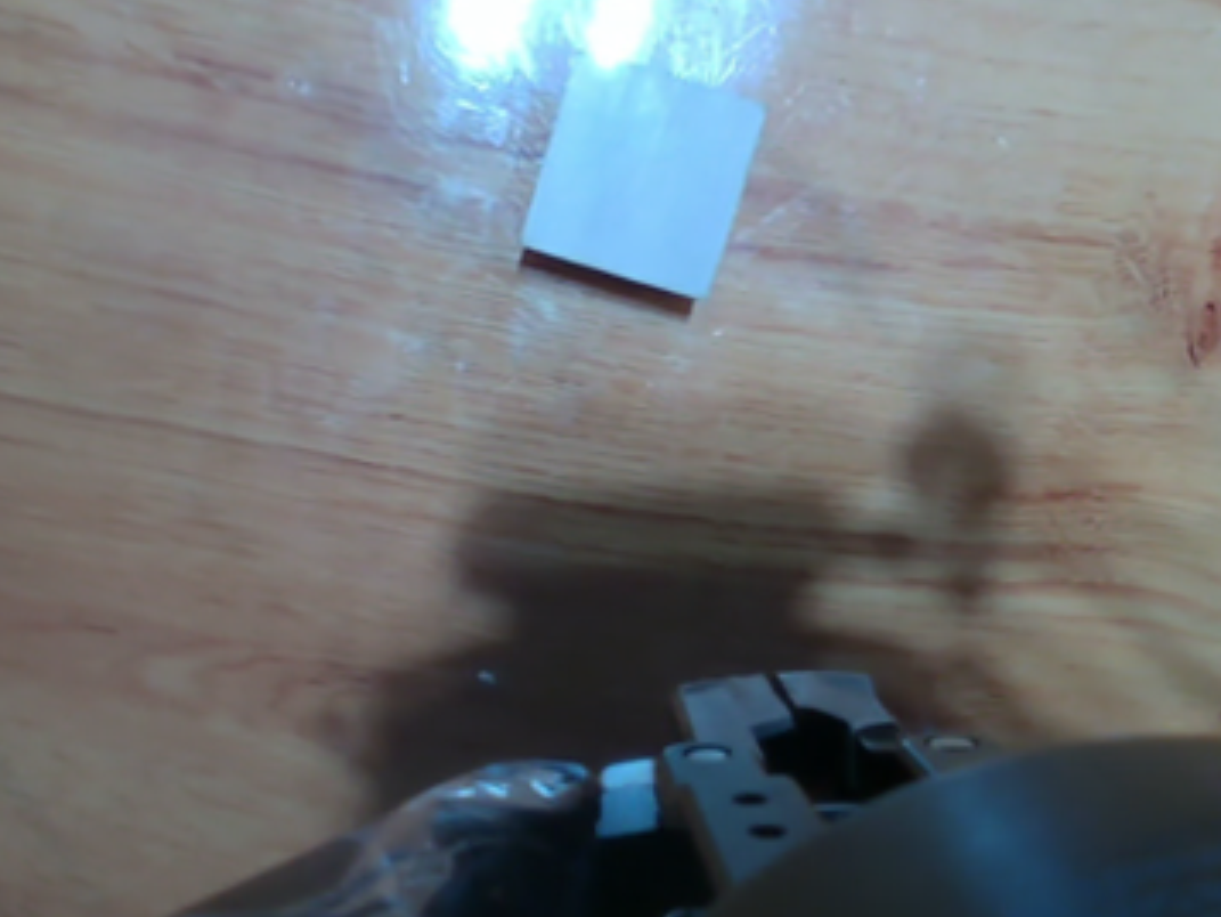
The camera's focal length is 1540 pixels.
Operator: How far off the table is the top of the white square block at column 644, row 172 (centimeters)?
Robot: approximately 4.5 centimetres
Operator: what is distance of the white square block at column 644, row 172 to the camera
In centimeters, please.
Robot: approximately 37.7 centimetres
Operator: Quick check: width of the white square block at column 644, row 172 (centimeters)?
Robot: approximately 4.8 centimetres
